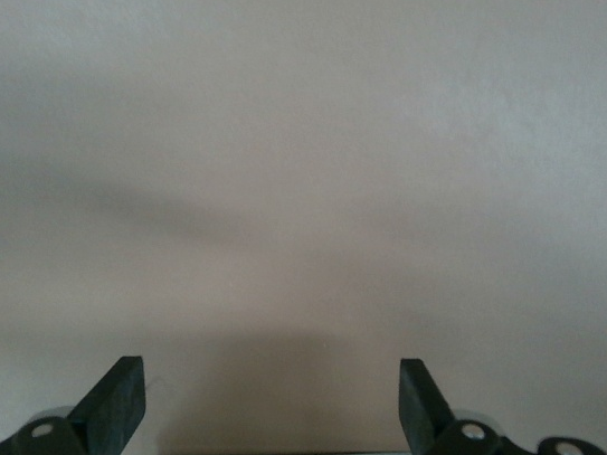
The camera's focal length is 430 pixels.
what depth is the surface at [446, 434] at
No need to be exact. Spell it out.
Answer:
Eleven centimetres
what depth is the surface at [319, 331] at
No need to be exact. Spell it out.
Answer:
Thirty-seven centimetres
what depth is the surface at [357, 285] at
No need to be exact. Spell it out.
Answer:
Thirty-six centimetres
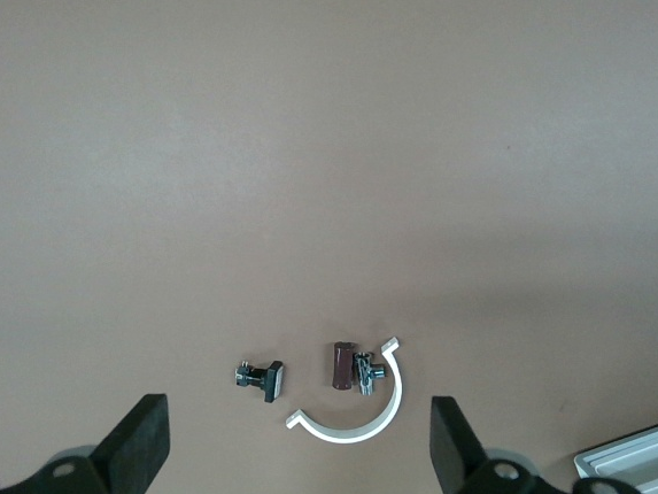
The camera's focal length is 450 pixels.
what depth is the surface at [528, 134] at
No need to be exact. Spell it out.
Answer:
Sixty centimetres
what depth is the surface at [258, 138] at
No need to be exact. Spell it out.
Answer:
Sixty centimetres
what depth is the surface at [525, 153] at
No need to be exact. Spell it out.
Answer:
Sixty centimetres
